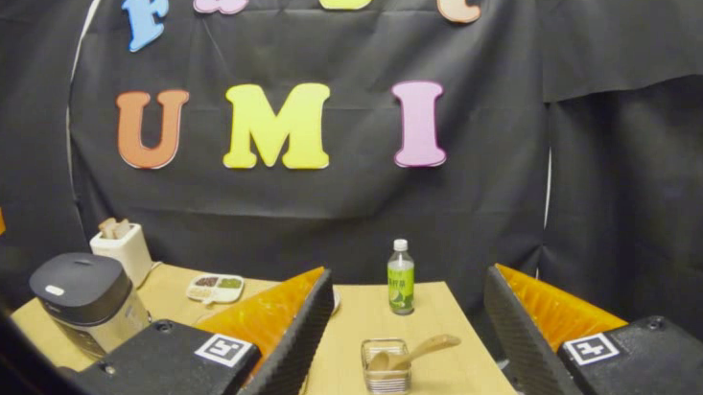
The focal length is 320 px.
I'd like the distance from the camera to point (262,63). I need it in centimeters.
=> 89.2 cm
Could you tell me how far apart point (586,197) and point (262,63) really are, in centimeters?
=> 113.0 cm
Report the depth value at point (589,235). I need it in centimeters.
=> 71.0 cm
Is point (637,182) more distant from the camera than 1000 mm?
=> no
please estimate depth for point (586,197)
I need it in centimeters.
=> 71.7 cm
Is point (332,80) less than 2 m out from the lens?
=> yes
